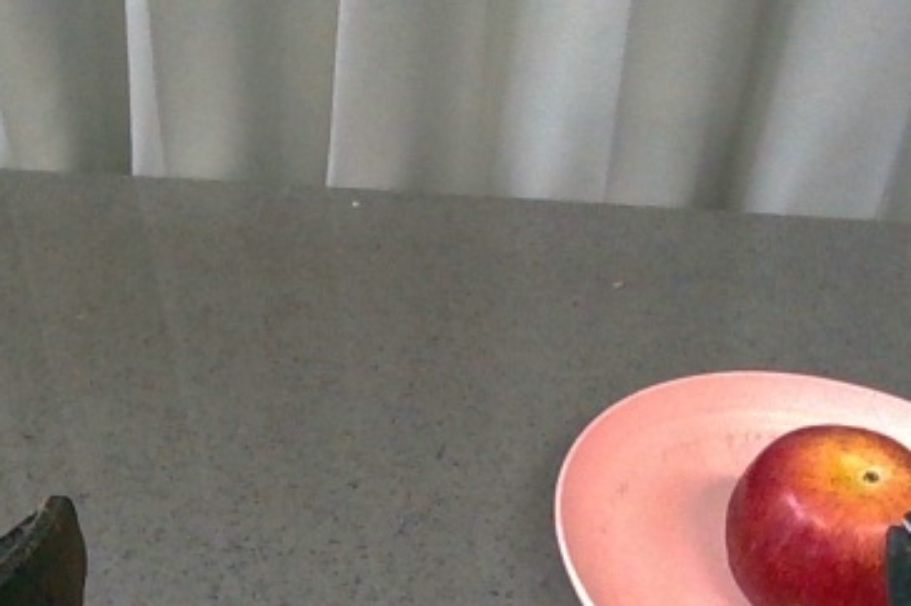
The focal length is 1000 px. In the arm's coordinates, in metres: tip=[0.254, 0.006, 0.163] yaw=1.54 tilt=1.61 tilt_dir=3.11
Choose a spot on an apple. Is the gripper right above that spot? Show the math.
Apple: at (824, 522)
Spot straight below the gripper: below the picture
Error right in the picture ≈ 0.151 m
Error up in the picture ≈ 0.201 m
Picture right, in the arm's axes = (cos(yaw), sin(yaw)) = (cos(1.54), sin(1.54)) = (0.031, 1.000)
Picture up, in the arm's axes = (-sin(yaw), cos(yaw)) = (-1.000, 0.031)
Move = error right × picture right + error up × picture up = 0.151 × (0.031, 1.000) + 0.201 × (-1.000, 0.031) = (-0.196, 0.157) m
Target = tip + move = (0.254, 0.006) + (-0.196, 0.157) = (0.058, 0.163) m
Distance to move = √((-0.196)² + 0.157²) = 0.251 m
Lined up (within 0.02 m)? 0.251 ≥ 0.02, so no
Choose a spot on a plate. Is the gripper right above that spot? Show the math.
Plate: at (687, 569)
Spot straight below the gripper: below the picture
Error right in the picture ≈ 0.122 m
Error up in the picture ≈ 0.242 m
Picture right, in the arm's axes = (cos(yaw), sin(yaw)) = (cos(1.54), sin(1.54)) = (0.031, 1.000)
Picture up, in the arm's axes = (-sin(yaw), cos(yaw)) = (-1.000, 0.031)
Move = error right × picture right + error up × picture up = 0.122 × (0.031, 1.000) + 0.242 × (-1.000, 0.031) = (-0.238, 0.130) m
Target = tip + move = (0.254, 0.006) + (-0.238, 0.130) = (0.016, 0.136) m
Distance to move = √((-0.238)² + 0.130²) = 0.271 m
Lined up (within 0.02 m)? 0.271 ≥ 0.02, so no
